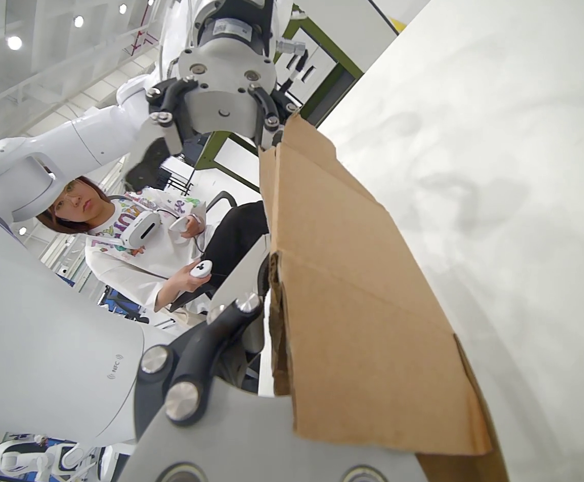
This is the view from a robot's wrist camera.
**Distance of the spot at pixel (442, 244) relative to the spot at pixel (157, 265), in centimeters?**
Around 87.6 cm, point to point.

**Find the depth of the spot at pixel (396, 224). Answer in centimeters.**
About 29.3 cm from the camera.

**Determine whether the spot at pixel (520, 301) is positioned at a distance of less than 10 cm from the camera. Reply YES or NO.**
NO.

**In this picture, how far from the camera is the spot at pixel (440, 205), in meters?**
Roughly 0.255 m from the viewpoint.

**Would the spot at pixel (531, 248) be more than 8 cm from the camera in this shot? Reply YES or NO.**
YES.

